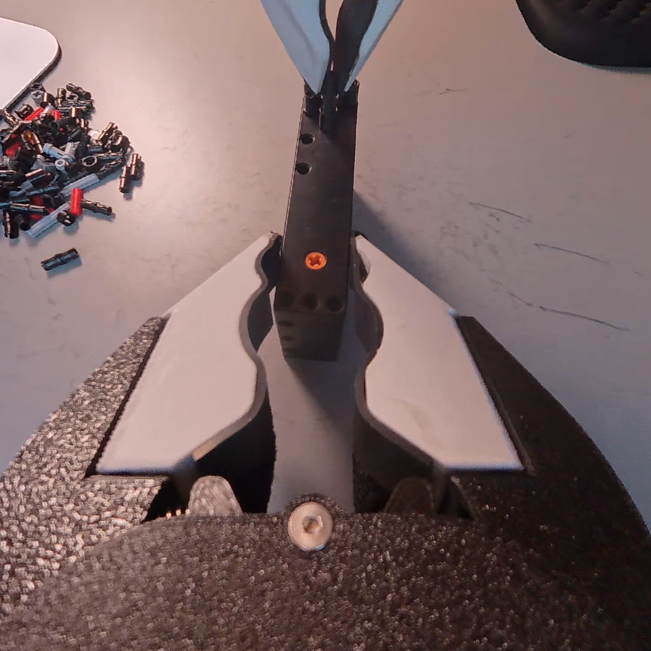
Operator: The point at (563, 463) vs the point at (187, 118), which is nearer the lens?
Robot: the point at (563, 463)
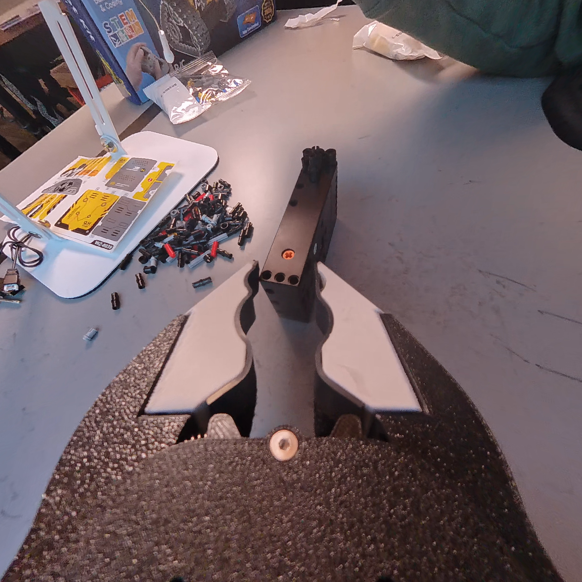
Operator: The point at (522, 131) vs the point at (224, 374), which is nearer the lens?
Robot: the point at (224, 374)
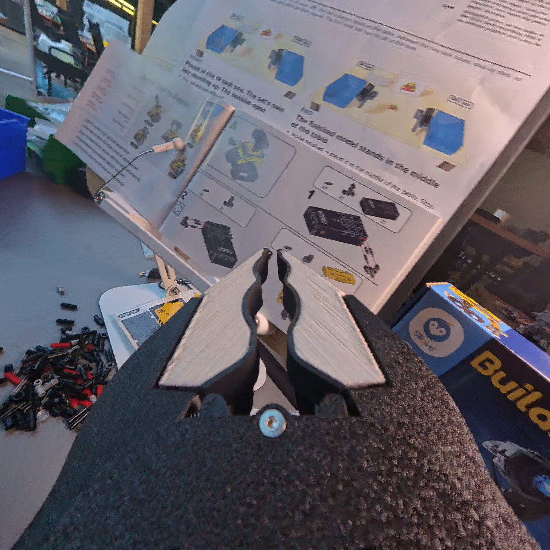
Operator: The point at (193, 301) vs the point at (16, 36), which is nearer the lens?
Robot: the point at (193, 301)
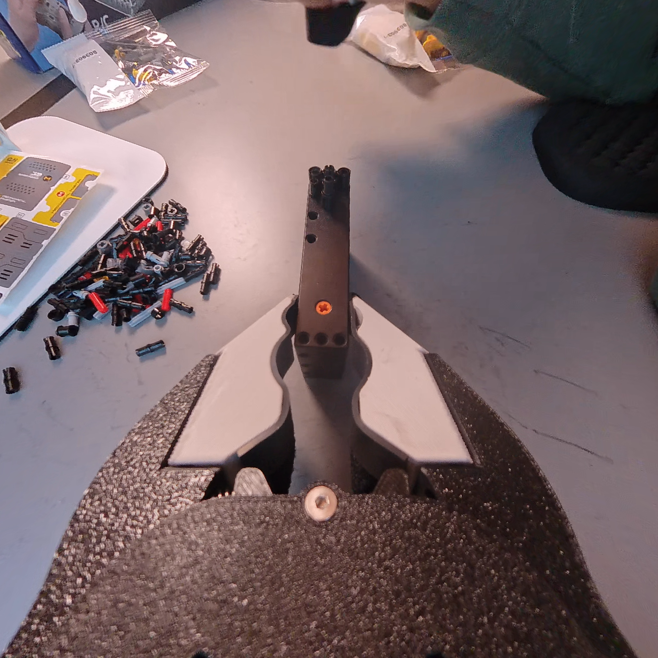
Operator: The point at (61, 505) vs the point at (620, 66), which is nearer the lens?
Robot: the point at (61, 505)
